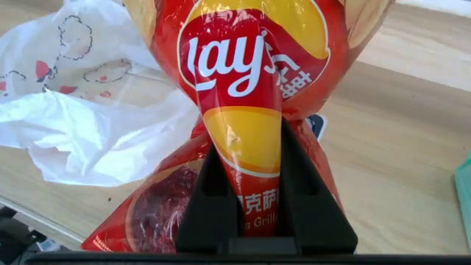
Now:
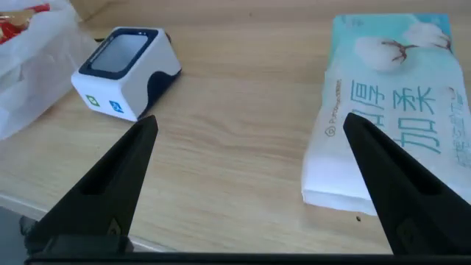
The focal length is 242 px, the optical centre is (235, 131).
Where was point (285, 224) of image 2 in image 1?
out of view
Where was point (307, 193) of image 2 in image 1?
out of view
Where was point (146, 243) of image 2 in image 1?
out of view
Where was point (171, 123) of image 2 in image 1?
hidden
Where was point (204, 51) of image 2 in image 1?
hidden
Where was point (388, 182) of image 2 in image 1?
on the gripper
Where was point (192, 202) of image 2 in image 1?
out of view
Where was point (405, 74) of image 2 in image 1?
out of view
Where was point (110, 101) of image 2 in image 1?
hidden
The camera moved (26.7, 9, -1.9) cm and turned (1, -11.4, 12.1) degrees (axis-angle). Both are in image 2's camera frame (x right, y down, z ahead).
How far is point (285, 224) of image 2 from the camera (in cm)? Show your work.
Match in image 1: out of view, so can't triangulate
Estimated depth ~ 20.6 cm
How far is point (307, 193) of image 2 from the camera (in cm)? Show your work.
Match in image 1: out of view, so can't triangulate
Estimated depth ~ 18.8 cm
